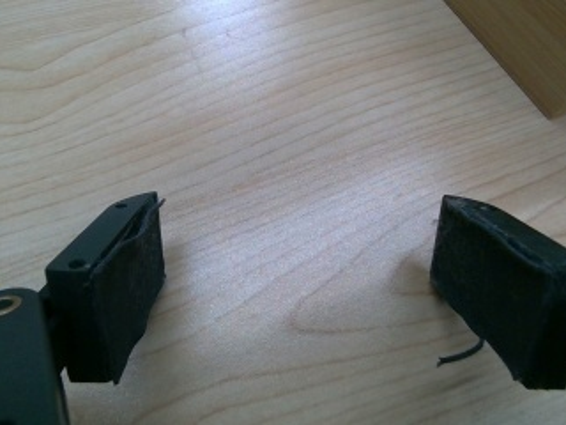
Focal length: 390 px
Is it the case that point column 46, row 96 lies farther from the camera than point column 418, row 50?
nope
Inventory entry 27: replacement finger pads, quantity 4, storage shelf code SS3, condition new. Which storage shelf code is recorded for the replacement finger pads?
SS3
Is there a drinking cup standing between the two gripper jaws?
No, there is no drinking cup between the gripper jaws.
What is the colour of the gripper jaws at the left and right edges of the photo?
The gripper jaws are black.
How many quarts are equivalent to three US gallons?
12 quarts
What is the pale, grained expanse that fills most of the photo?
A wooden tabletop
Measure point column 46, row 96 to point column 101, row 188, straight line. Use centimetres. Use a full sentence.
The actual distance between point column 46, row 96 and point column 101, row 188 is close to 4.4 centimetres.
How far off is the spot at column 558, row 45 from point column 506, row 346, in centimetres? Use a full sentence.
The real-world distance between point column 506, row 346 and the spot at column 558, row 45 is approximately 10.6 centimetres.
